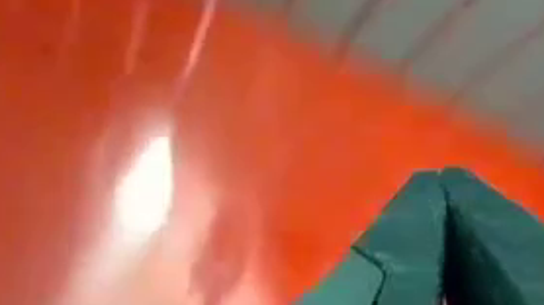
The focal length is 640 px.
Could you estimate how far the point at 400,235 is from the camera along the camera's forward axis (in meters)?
0.077

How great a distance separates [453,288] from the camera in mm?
86

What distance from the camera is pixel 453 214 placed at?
0.273 ft

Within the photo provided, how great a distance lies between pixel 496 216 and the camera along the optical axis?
0.262 ft
